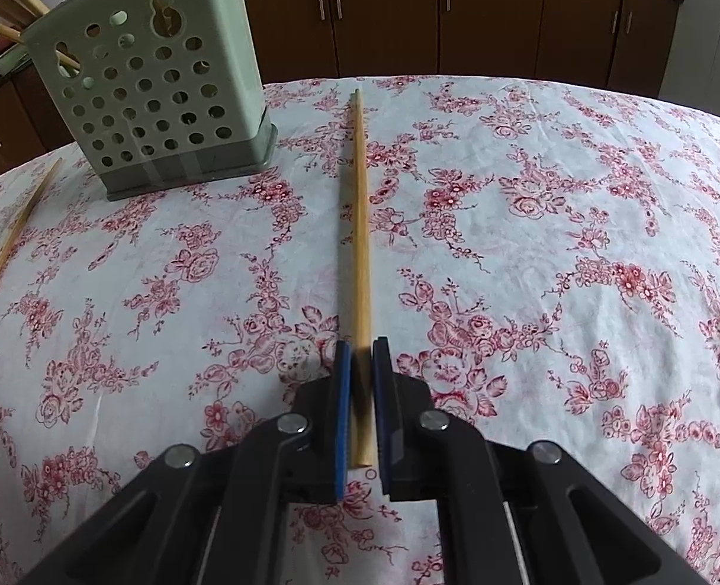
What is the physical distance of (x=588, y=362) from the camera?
0.120 m

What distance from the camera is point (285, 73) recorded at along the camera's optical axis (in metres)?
1.130

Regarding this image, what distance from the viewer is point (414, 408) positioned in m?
0.087

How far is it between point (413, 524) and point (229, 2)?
229 millimetres

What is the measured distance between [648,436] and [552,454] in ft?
0.259

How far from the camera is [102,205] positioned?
0.677ft

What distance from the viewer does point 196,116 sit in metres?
0.170

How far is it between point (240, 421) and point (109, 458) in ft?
0.203

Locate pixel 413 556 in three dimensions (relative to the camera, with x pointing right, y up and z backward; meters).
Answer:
(0.016, -0.082, -0.089)

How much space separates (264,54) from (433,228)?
49.61 inches

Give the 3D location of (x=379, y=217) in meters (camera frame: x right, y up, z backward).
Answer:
(0.009, 0.036, -0.173)

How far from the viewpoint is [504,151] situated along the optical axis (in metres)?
0.201

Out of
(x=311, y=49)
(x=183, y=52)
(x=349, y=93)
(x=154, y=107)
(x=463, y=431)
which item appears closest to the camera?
(x=463, y=431)

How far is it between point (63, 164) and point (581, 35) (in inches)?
63.17

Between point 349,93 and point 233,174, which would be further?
point 349,93

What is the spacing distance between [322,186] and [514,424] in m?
0.148

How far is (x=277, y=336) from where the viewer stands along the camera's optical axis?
0.139m

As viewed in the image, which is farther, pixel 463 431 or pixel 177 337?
pixel 177 337

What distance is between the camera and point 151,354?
0.447ft

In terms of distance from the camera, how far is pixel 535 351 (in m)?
0.126

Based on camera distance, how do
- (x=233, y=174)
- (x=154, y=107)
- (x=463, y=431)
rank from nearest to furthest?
1. (x=463, y=431)
2. (x=154, y=107)
3. (x=233, y=174)

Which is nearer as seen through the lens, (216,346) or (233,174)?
(216,346)

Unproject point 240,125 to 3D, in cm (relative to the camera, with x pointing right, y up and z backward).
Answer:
(-6.7, 9.1, -17.8)
